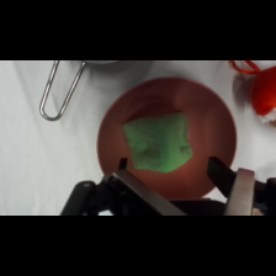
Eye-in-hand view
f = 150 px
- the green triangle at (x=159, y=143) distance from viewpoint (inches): 8.1
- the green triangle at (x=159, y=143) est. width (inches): 3.3
